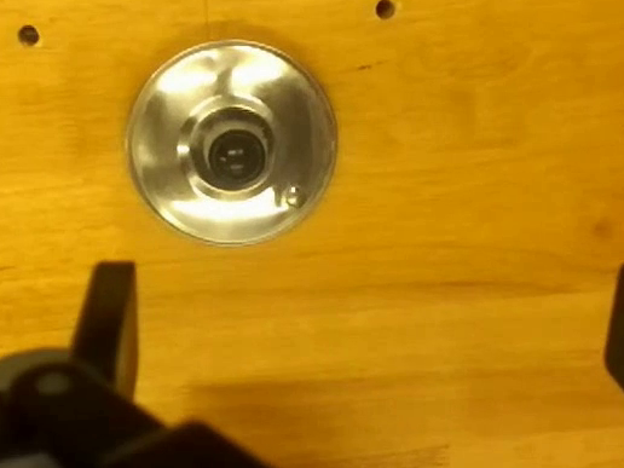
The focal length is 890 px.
Give me the depth of the spot at (254,428). Round it. The spot at (254,428) lies at roughly 0.46 m from the camera.
What's the distance from my viewpoint to the spot at (458,149)? Round it. From where the picture was taken, the spot at (458,149) is about 0.42 m away.
For this image, determine the depth of the spot at (340,186). Round it. In this image, the depth of the spot at (340,186) is roughly 0.42 m.
How far does the spot at (577,404) lie from the point of view of this shot? Round it. The picture puts the spot at (577,404) at a depth of 0.47 m.
What's the depth of the spot at (51,264) in this frame? Round it. The camera is separated from the spot at (51,264) by 0.41 m.
Estimate depth: the spot at (7,206). Round it. From the lens, the spot at (7,206) is about 0.40 m away.
How far off is the spot at (421,125) from whoever took this picture? Round it. The distance between the lens and the spot at (421,125) is 0.42 m.
